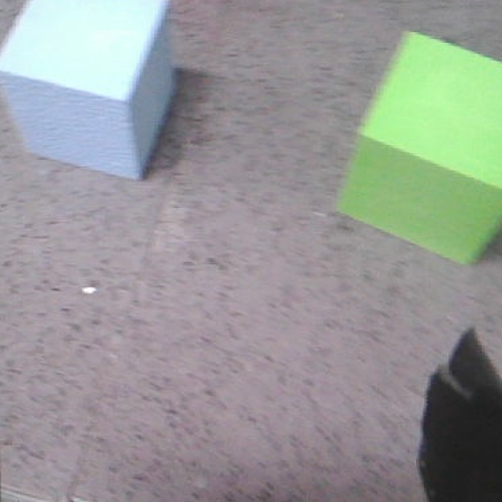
Operator: Is the green cube beyond where the jaws end up after a 7.2 cm advance along their pointing direction? Format: JSON
Robot: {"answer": true}
Operator: To get the tool pointing straight at the green cube, which way do I go and by how much, in cm? Format: JSON Count right and down as positive.
Robot: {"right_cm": 9.7, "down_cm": -2.4}
